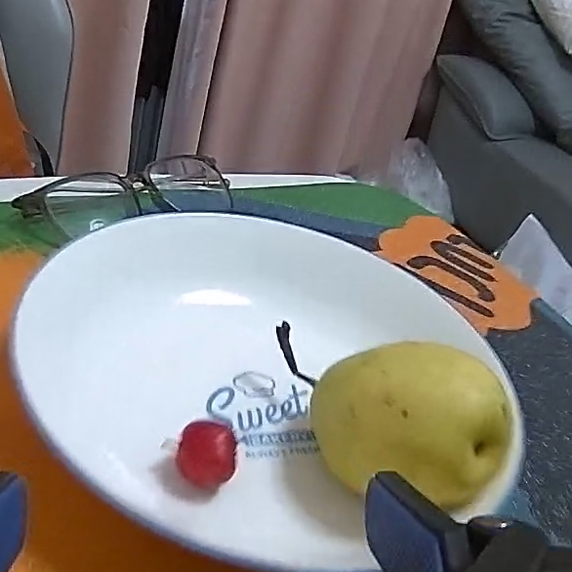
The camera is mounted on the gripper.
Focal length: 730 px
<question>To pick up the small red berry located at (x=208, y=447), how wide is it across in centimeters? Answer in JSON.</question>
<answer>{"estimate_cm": 2.1}</answer>
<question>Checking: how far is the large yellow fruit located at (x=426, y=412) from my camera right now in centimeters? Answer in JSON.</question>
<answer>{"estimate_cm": 22.7}</answer>
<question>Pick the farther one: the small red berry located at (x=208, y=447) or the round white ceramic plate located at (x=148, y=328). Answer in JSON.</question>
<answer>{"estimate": "round white ceramic plate"}</answer>
